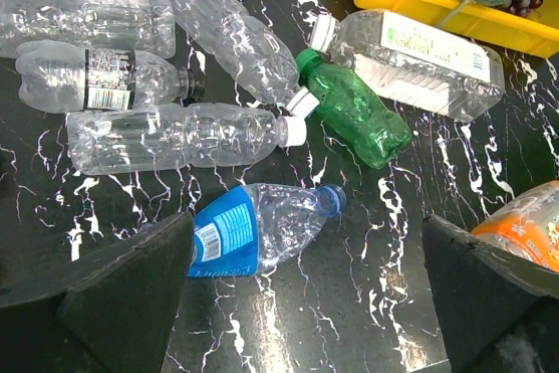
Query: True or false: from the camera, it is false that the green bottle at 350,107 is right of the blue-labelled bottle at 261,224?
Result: False
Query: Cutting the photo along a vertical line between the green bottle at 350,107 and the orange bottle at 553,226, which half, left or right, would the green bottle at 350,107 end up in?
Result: Left
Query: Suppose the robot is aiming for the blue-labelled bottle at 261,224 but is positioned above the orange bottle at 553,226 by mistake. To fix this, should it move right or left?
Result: Left
